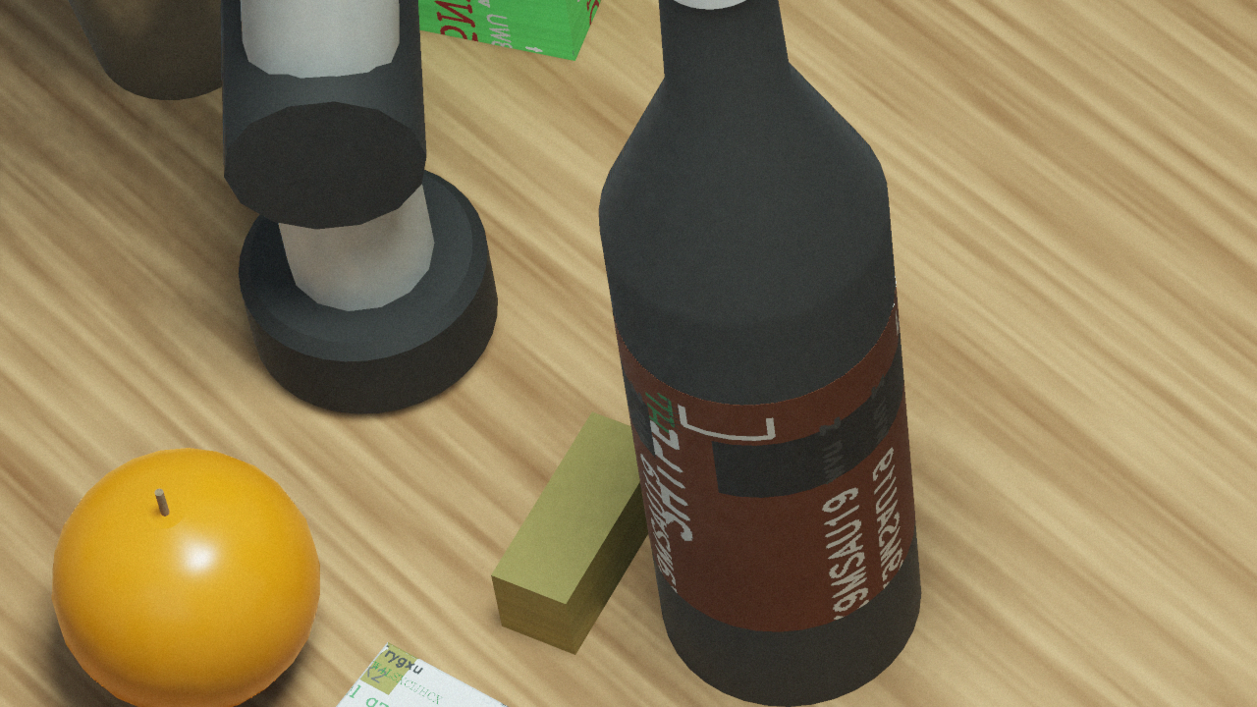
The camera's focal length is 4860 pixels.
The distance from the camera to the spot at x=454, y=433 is 146 centimeters.
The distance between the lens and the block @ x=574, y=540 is 140 centimeters.
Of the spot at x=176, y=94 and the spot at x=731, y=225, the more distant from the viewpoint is the spot at x=176, y=94.
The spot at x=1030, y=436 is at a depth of 144 centimeters.
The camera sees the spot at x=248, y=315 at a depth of 146 centimeters.
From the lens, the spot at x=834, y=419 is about 129 centimeters away.
